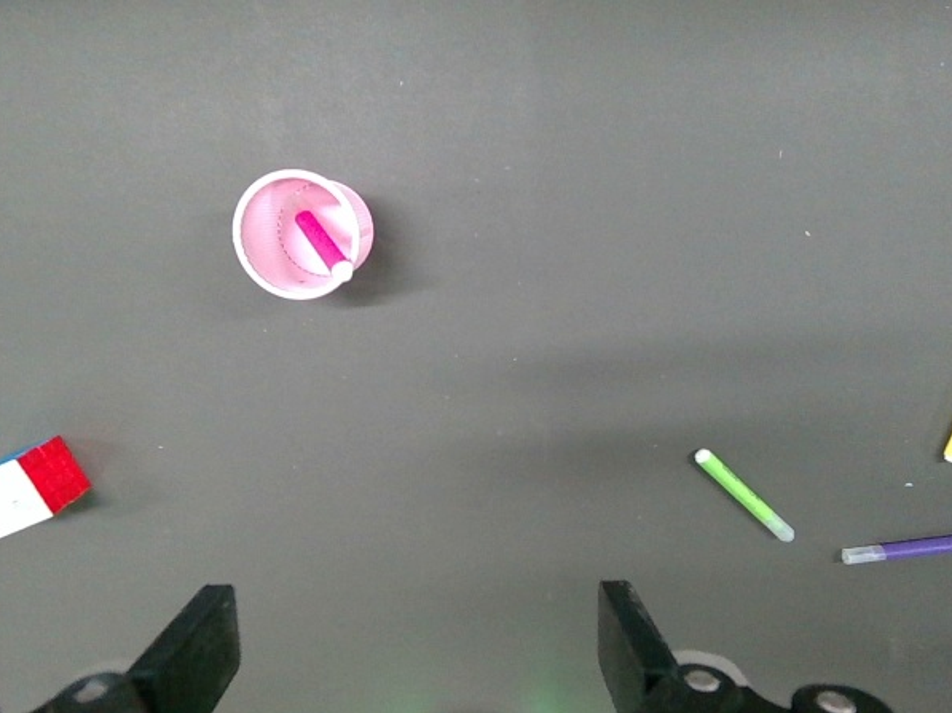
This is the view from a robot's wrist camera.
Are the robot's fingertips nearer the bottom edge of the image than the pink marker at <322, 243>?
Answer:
yes
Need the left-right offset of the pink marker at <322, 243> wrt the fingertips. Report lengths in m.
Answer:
0.096 metres left
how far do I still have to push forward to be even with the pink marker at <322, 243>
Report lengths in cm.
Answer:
32.7 centimetres
